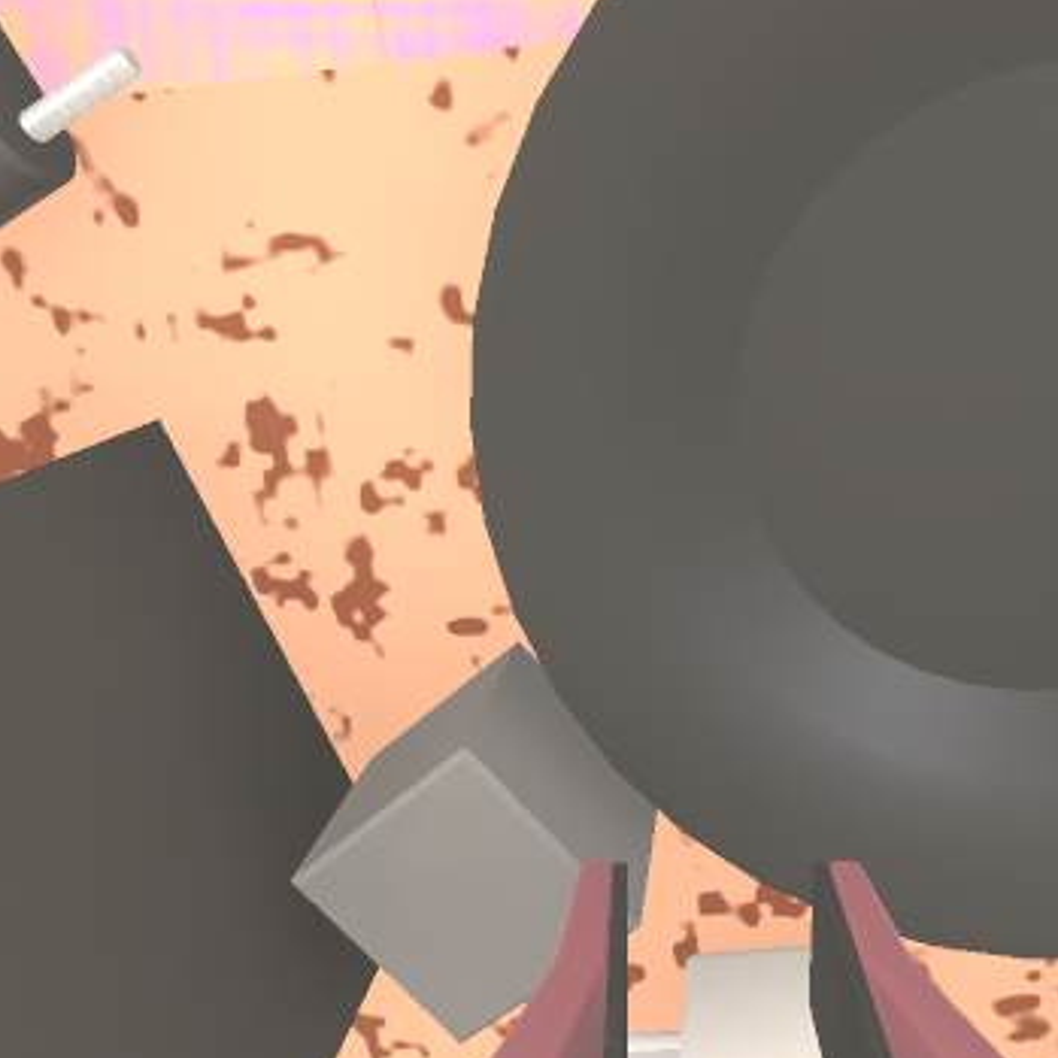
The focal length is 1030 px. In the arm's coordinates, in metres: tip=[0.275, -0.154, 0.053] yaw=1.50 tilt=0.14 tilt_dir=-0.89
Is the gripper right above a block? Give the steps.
Block: pixel (477, 844)
Spot straight below the gripper: (722, 838)
Error right in the picture ≈ -0.033 m
Error up in the picture ≈ 0.007 m
Picture right, in the arm's axes = (cos(yaw), sin(yaw)) = (cos(1.50), sin(1.50)) = (0.071, 0.997)
Picture up, in the arm's axes = (-sin(yaw), cos(yaw)) = (-0.997, 0.071)
Move = error right · picture right + error up · picture up = -0.033 · (0.071, 0.997) + 0.007 · (-0.997, 0.071) = (-0.009, -0.032) m
Goal = tip + move = (0.275, -0.154) + (-0.009, -0.032) = (0.266, -0.186) m
Length of the move = √((-0.009)² + (-0.032)²) = 0.033 m
Lined up (within 0.02 m)? 0.033 ≥ 0.02, so no
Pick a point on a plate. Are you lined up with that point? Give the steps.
Plate: pixel (974, 419)
Spot straight below the gripper: (722, 838)
Error right in the picture ≈ 0.034 m
Error up in the picture ≈ 0.060 m
Picture right, in the arm's axes = (cos(yaw), sin(yaw)) = (cos(1.50), sin(1.50)) = (0.071, 0.997)
Picture up, in the arm's axes = (-sin(yaw), cos(yaw)) = (-0.997, 0.071)
Move = error right · picture right + error up · picture up = 0.034 · (0.071, 0.997) + 0.060 · (-0.997, 0.071) = (-0.057, 0.038) m
Goal = tip + move = (0.275, -0.154) + (-0.057, 0.038) = (0.218, -0.116) m
Length of the move = √((-0.057)² + 0.038²) = 0.069 m
Lined up (within 0.02 m)? 0.069 ≥ 0.02, so no
